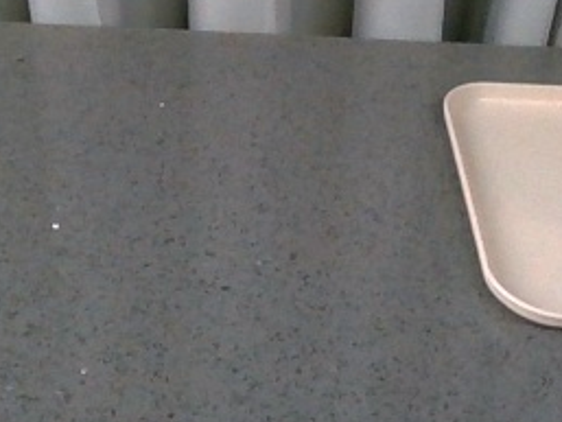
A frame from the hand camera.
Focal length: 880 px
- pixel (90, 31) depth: 27.4 inches.
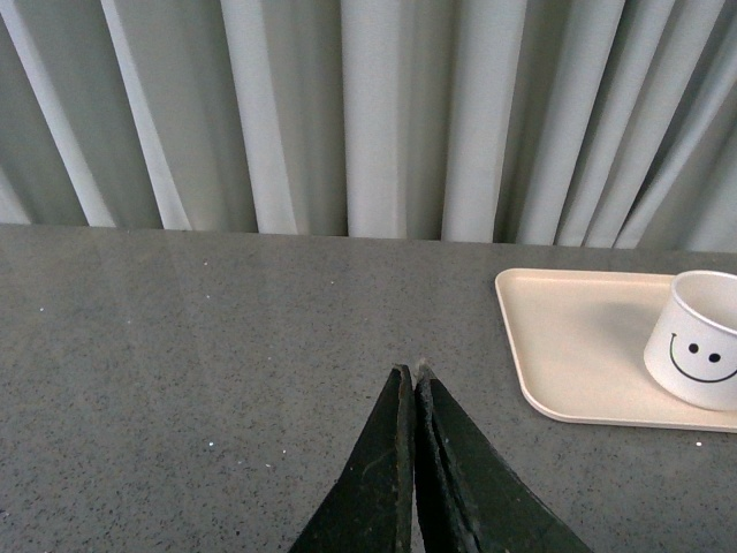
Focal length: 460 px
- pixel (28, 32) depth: 20.1 inches.
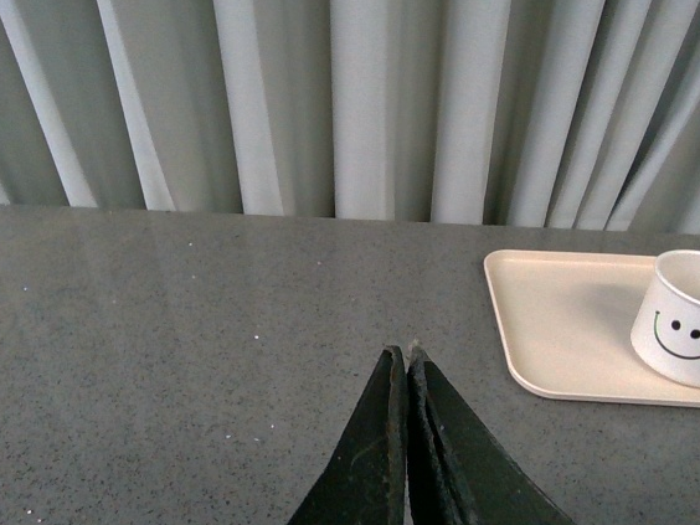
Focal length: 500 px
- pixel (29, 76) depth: 23.6 inches.
